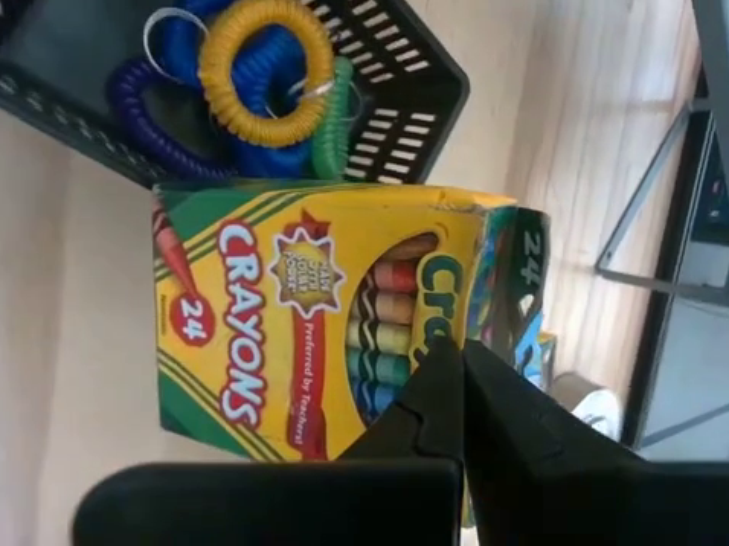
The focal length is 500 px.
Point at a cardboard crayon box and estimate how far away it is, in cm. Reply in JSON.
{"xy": [317, 273], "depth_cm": 11.1}
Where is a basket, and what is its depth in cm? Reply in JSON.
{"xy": [29, 51], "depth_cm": 16.0}
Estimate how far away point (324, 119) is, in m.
0.20
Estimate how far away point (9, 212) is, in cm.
16.9
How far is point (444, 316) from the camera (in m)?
0.10
